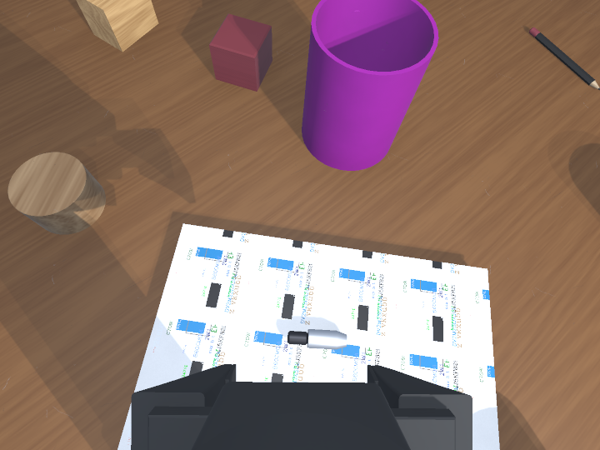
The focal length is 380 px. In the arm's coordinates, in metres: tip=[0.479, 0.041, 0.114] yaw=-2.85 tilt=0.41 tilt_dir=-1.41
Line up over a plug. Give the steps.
Plug: pixel (318, 338)
Spot straight below the gripper: (292, 382)
Gap right in the image ~ 0.017 m
Gap up in the image ~ 0.027 m
Image right, in the arm's axes = (cos(yaw), sin(yaw)) = (cos(-2.85), sin(-2.85)) = (-0.958, -0.287)
Image up, in the arm's axes = (-sin(yaw), cos(yaw)) = (0.287, -0.958)
Move = gap right * image right + gap up * image up = 0.017 * (-0.958, -0.287) + 0.027 * (0.287, -0.958) = (-0.009, -0.031) m
Goal = tip + move = (0.479, 0.041) + (-0.009, -0.031) = (0.470, 0.010) m
Distance to move = sqrt((-0.009)**2 + (-0.031)**2) = 0.032 m
Lined up to begin with (within 0.02 m)? 0.032 >= 0.02, so no
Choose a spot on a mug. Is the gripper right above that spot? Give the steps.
Mug: pixel (356, 97)
Spot straight below the gripper: (292, 382)
Gap right in the image ~ 0.037 m
Gap up in the image ~ 0.179 m
Image right, in the arm's axes = (cos(yaw), sin(yaw)) = (cos(-2.85), sin(-2.85)) = (-0.958, -0.287)
Image up, in the arm's axes = (-sin(yaw), cos(yaw)) = (0.287, -0.958)
Move = gap right * image right + gap up * image up = 0.037 * (-0.958, -0.287) + 0.179 * (0.287, -0.958) = (0.016, -0.182) m
Goal = tip + move = (0.479, 0.041) + (0.016, -0.182) = (0.495, -0.141) m
Distance to move = sqrt(0.016**2 + (-0.182)**2) = 0.183 m
Lined up (within 0.02 m)? 0.183 >= 0.02, so no
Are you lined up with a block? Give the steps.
Block: pixel (242, 52)
Spot straight below the gripper: (292, 382)
Gap right in the image ~ -0.051 m
Gap up in the image ~ 0.268 m
Image right, in the arm's axes = (cos(yaw), sin(yaw)) = (cos(-2.85), sin(-2.85)) = (-0.958, -0.287)
Image up, in the arm's axes = (-sin(yaw), cos(yaw)) = (0.287, -0.958)
Move = gap right * image right + gap up * image up = -0.051 * (-0.958, -0.287) + 0.268 * (0.287, -0.958) = (0.126, -0.242) m
Goal = tip + move = (0.479, 0.041) + (0.126, -0.242) = (0.605, -0.201) m
Distance to move = sqrt(0.126**2 + (-0.242)**2) = 0.273 m
Lined up (within 0.02 m)? 0.273 >= 0.02, so no
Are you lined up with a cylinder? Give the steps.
Cylinder: pixel (57, 193)
Spot straight below the gripper: (292, 382)
Gap right in the image ~ -0.177 m
Gap up in the image ~ 0.126 m
Image right, in the arm's axes = (cos(yaw), sin(yaw)) = (cos(-2.85), sin(-2.85)) = (-0.958, -0.287)
Image up, in the arm's axes = (-sin(yaw), cos(yaw)) = (0.287, -0.958)
Move = gap right * image right + gap up * image up = -0.177 * (-0.958, -0.287) + 0.126 * (0.287, -0.958) = (0.206, -0.070) m
Goal = tip + move = (0.479, 0.041) + (0.206, -0.070) = (0.685, -0.029) m
Distance to move = sqrt(0.206**2 + (-0.070)**2) = 0.218 m
Lined up (within 0.02 m)? 0.218 >= 0.02, so no
